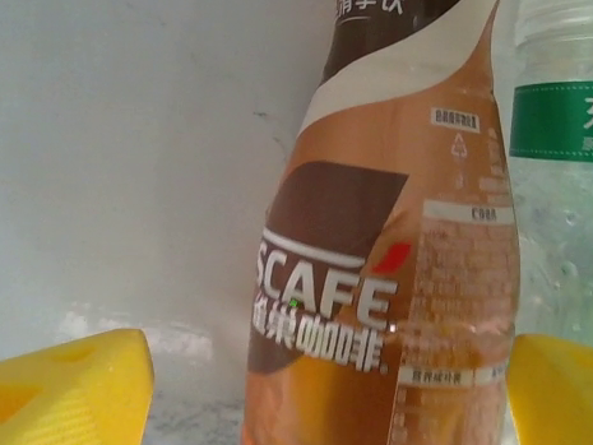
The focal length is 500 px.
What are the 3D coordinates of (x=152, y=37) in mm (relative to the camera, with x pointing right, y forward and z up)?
(-34, 117, 44)

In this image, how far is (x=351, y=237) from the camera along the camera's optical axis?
0.09 m

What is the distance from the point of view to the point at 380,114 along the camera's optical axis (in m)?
0.09

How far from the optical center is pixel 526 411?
0.284ft

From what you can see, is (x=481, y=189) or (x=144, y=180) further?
(x=144, y=180)

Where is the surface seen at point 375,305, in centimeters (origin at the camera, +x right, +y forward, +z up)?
(1.4, 9.0, -1.5)

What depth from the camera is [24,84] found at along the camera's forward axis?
11.4 centimetres

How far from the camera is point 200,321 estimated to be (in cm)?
14.0

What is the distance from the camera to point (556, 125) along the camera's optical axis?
0.12 m

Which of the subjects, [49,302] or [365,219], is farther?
[49,302]

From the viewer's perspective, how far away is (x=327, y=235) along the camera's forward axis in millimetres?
94

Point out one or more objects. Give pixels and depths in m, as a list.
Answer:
- brown coffee bottle (390, 279): 0.089 m

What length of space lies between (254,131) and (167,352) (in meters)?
0.07

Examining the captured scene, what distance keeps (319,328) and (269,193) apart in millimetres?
51

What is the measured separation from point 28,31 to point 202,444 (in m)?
0.12

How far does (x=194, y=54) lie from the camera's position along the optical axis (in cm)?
12.1

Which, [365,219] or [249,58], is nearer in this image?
[365,219]
